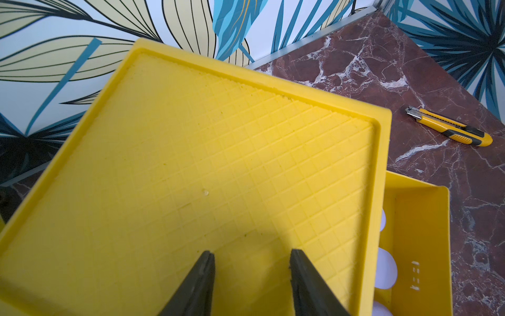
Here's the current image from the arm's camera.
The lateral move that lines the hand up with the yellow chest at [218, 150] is 0.9 inches left.
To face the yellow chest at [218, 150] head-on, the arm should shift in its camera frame up.
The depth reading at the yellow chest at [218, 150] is 4.7 inches.
